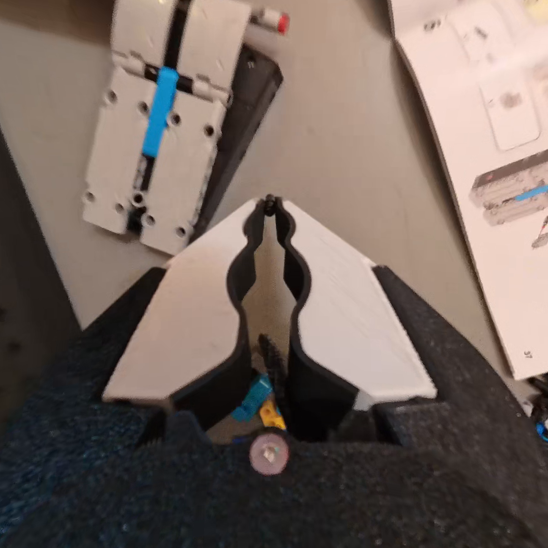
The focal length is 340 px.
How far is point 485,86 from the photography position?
0.140 m

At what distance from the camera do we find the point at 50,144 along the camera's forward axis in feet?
0.622

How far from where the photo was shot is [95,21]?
0.167 metres

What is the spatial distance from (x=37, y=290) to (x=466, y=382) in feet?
0.716

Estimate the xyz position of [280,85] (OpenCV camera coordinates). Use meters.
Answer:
(0.004, -0.098, 0.164)

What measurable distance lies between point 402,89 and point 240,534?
0.587ft

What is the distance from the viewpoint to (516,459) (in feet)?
0.192

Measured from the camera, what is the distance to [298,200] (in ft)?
0.590

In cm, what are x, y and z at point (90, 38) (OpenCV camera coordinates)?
(-9.9, -12.9, 17.0)

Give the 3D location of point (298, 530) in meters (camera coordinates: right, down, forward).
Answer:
(0.003, 0.032, 0.048)

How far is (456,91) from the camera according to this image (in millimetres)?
142

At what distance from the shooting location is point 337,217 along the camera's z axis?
0.588 ft

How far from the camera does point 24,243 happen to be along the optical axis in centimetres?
19.5

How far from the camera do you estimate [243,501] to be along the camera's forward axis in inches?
2.00

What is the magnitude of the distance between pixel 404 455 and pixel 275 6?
19.0cm
